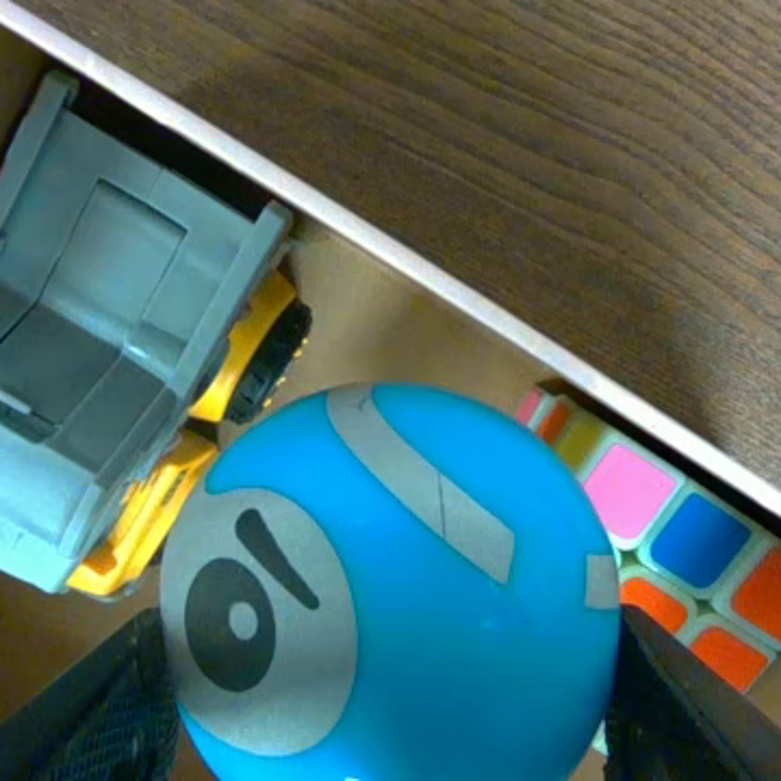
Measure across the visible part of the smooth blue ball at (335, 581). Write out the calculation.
Physical size ≈ 5.3 cm
Edges: (161, 581), (617, 581)
Size in pixels = 617 - 161 = 456 px
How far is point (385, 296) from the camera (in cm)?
18.5
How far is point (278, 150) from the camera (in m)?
0.181
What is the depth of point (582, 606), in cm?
7.6
